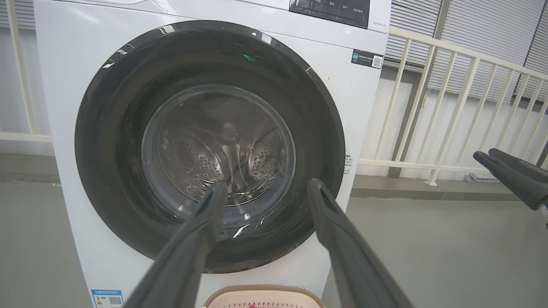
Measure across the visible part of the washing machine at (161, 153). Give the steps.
Actual size ≈ 59.4 cm
Edge pixels: (55, 153), (359, 153)
Size in pixels = 359 - 55 = 304 px
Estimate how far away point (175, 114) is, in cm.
38.8
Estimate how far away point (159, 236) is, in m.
0.41
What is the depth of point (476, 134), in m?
1.63
